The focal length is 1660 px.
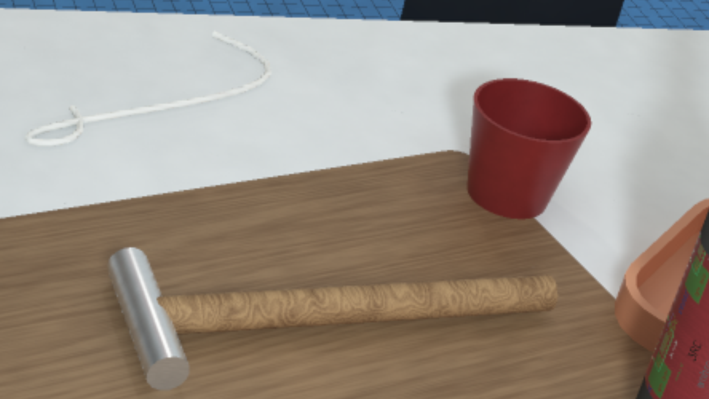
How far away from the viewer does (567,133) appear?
1253 mm

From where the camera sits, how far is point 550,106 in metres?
1.262

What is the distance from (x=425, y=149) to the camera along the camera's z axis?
1300 mm

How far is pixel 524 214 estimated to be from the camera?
1.240m

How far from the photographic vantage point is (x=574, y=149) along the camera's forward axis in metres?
1.210

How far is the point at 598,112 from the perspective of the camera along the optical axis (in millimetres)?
1405

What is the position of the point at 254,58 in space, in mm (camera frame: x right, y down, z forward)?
(-82, -117, 1368)

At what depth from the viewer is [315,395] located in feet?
3.373

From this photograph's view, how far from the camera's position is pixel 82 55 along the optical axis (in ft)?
4.322

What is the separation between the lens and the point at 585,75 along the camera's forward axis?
145.7 centimetres
